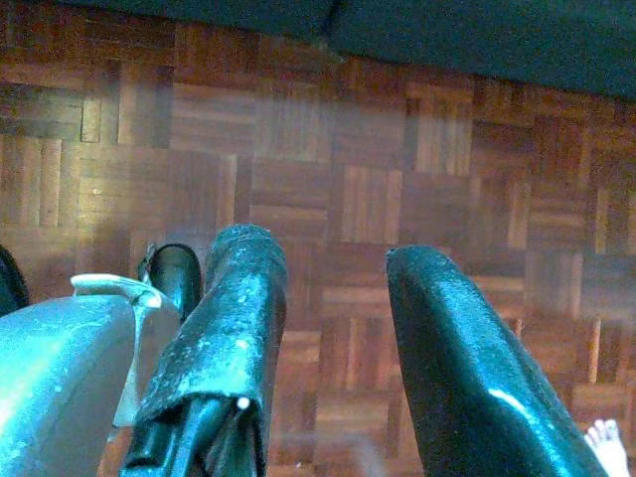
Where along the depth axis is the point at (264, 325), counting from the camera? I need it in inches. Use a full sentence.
In camera coordinates, the point at (264, 325) has a depth of 2.4 inches.
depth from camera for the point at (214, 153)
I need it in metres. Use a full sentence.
The camera sees the point at (214, 153) at a depth of 0.644 metres.
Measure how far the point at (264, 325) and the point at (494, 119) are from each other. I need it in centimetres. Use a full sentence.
distance from the point at (264, 325) to the point at (494, 119) is roughly 79.5 centimetres
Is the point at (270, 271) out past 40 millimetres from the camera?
Yes
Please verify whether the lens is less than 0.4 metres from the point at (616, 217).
No
